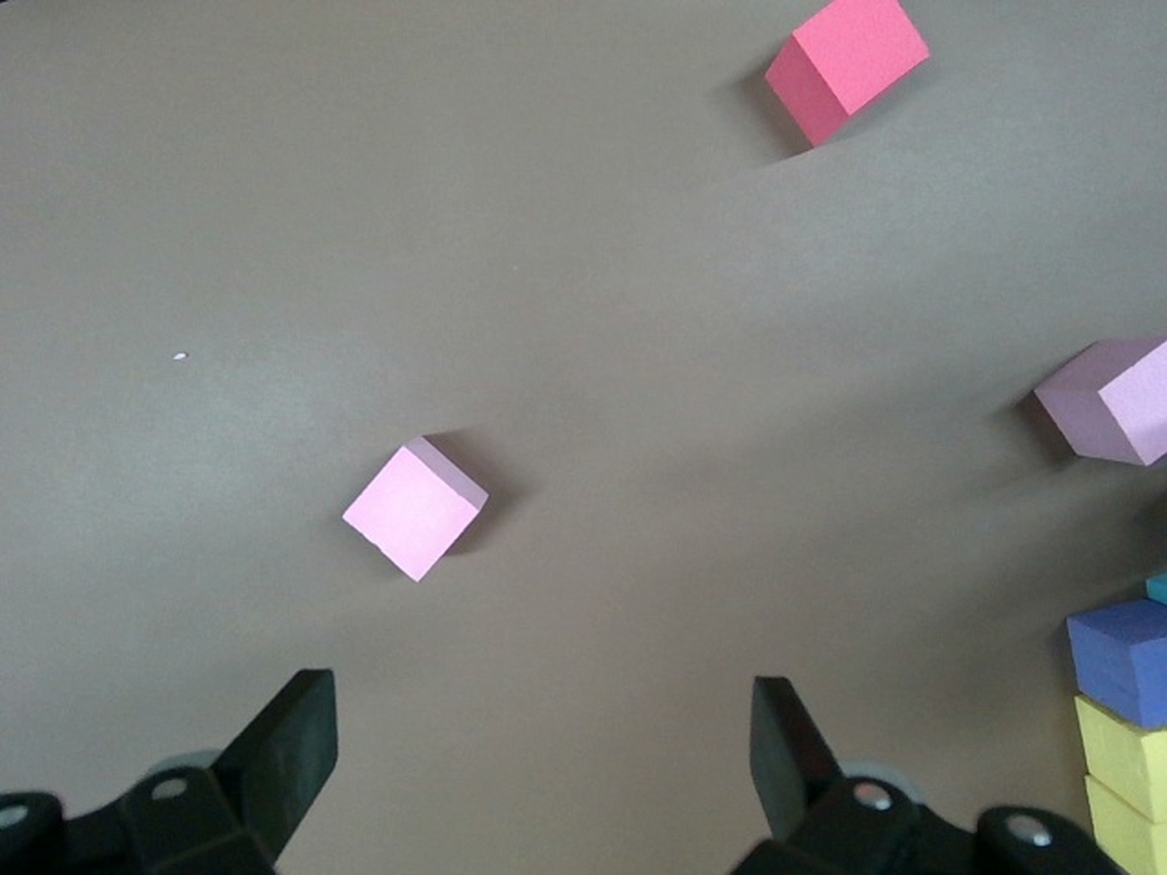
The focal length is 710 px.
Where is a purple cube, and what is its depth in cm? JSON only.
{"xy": [1120, 638], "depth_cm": 46.9}
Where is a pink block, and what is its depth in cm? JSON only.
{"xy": [414, 509], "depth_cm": 43.3}
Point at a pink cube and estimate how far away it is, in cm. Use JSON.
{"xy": [857, 46], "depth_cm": 41.3}
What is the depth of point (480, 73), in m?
0.47
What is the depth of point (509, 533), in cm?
49.7
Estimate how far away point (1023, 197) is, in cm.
48.4
